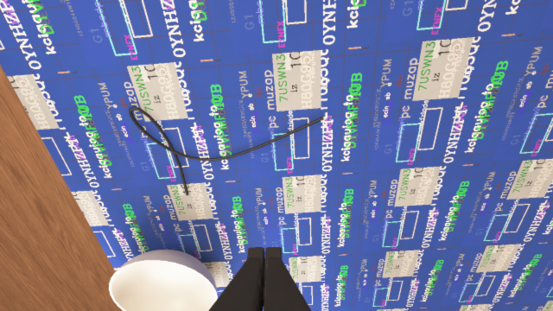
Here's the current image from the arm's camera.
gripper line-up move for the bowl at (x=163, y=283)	left by 19.0 centimetres, then down by 30.2 centimetres
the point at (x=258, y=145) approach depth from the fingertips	20.3 centimetres
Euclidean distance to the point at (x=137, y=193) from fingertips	29.9 centimetres
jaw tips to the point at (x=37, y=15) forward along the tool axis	20.1 centimetres
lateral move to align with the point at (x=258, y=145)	left by 1.9 centimetres
